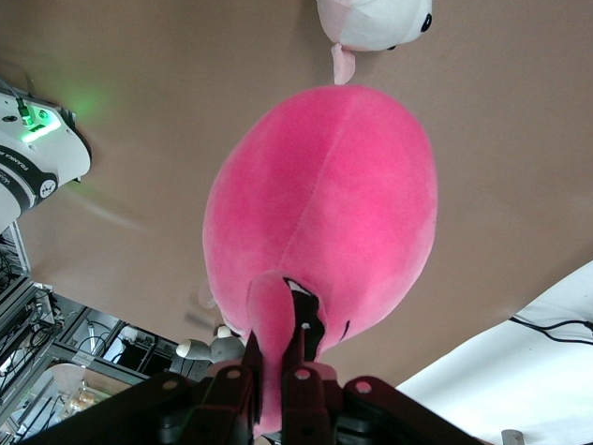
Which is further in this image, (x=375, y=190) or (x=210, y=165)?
(x=210, y=165)

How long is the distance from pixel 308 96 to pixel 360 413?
17.4 centimetres

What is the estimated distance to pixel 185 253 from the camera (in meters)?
0.903

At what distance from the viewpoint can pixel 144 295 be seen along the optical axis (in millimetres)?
1099

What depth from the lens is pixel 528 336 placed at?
0.822 metres

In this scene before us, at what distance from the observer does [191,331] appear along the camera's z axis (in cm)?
118.2

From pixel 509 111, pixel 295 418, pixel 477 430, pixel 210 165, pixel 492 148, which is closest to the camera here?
pixel 295 418

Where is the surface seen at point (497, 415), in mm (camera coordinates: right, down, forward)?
(625, 599, 1105)

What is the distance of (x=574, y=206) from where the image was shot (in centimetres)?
58.2

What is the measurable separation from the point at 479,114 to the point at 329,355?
2.679 feet

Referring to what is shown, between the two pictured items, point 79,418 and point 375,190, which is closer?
point 79,418

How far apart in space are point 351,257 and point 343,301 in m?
0.023

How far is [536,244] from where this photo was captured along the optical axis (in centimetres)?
65.1

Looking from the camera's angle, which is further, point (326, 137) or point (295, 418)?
point (326, 137)

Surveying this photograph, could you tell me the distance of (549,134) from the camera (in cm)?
51.7

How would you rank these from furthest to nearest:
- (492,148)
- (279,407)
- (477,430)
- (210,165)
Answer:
1. (477,430)
2. (210,165)
3. (492,148)
4. (279,407)

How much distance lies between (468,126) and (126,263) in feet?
2.950

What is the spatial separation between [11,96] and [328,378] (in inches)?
32.10

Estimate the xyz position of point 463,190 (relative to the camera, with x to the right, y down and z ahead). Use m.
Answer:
(0.283, -0.054, 0.612)

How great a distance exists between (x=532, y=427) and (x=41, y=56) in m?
1.564

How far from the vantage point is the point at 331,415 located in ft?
0.347

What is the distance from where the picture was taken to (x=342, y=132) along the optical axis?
0.198m

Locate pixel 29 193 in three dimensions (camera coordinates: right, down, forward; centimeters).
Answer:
(-46.3, -5.0, 62.9)
